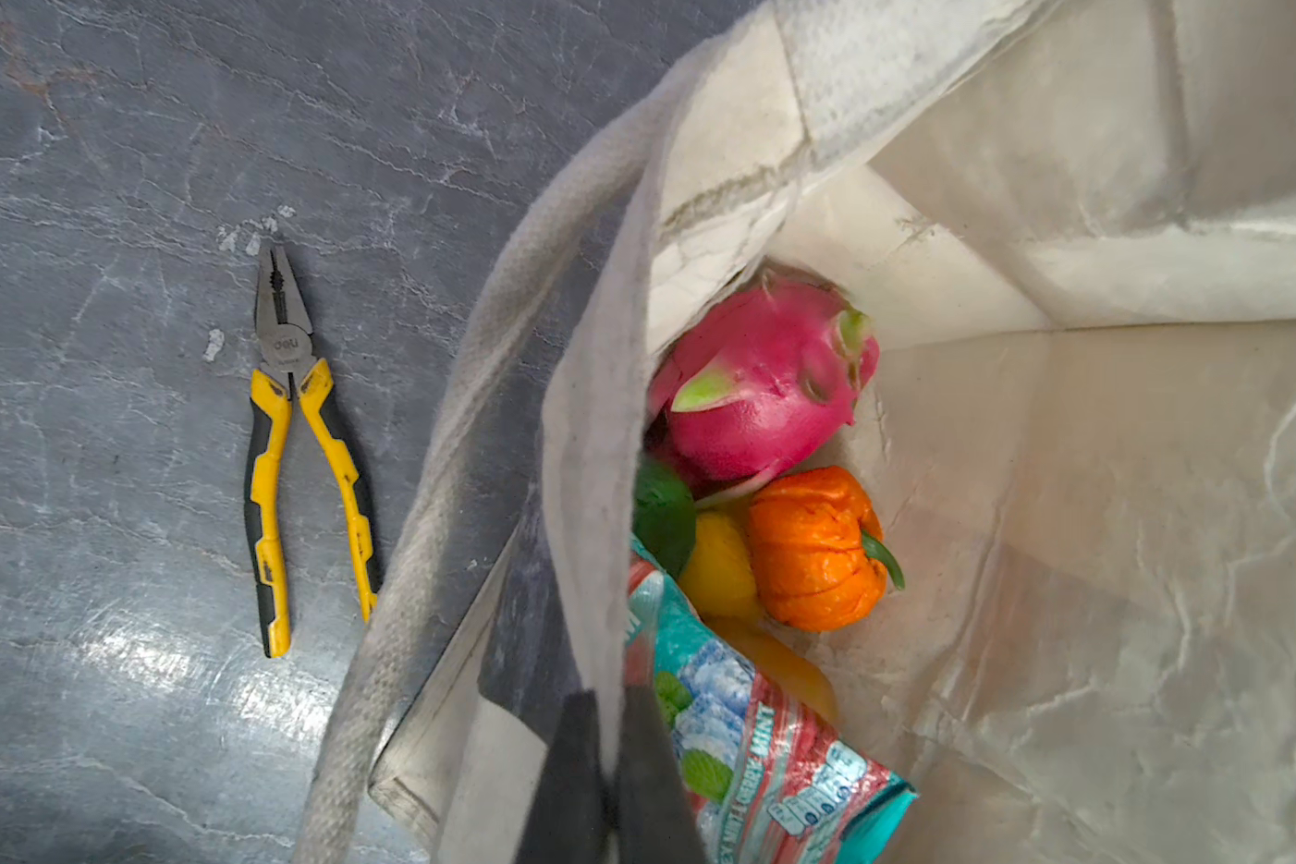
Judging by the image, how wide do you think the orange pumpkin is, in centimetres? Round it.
6 centimeters.
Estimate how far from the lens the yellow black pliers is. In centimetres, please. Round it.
29 centimeters.
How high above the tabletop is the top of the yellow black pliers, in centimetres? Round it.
2 centimeters.
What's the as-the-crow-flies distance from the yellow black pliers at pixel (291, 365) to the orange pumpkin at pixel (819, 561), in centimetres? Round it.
25 centimeters.
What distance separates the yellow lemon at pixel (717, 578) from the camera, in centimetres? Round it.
28 centimeters.
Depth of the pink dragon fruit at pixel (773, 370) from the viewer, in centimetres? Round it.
26 centimeters.
